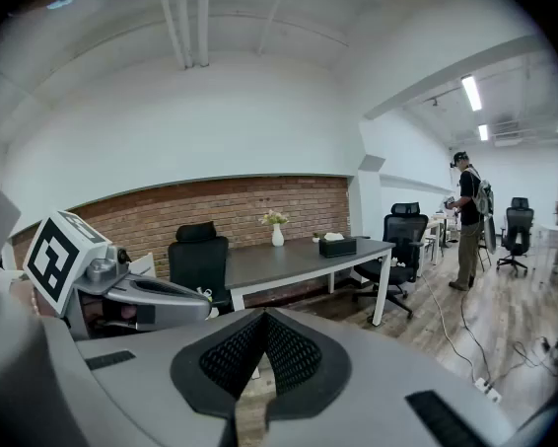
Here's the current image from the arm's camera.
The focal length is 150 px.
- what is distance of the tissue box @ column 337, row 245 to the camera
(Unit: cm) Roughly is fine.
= 86
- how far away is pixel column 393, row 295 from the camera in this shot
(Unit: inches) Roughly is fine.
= 48
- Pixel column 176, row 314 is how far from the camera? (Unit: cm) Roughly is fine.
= 10
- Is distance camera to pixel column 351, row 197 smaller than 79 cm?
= No
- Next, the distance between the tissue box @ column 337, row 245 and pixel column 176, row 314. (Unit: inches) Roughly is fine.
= 35
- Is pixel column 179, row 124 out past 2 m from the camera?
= No
